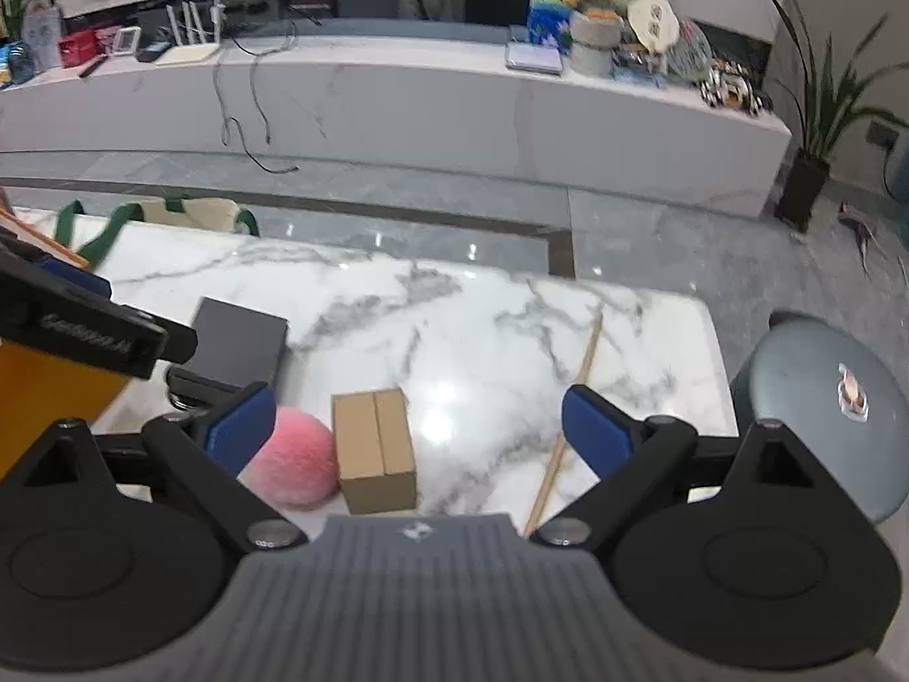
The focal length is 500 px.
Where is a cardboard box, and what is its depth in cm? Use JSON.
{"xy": [376, 449], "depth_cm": 26.3}
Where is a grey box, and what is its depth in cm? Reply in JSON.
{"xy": [240, 342], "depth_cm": 34.0}
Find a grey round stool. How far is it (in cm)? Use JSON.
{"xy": [827, 409], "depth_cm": 32.6}
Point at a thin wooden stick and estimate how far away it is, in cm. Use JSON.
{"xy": [554, 462], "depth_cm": 31.3}
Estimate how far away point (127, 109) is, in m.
1.387
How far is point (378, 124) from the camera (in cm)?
130.7
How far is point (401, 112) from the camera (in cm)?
127.3
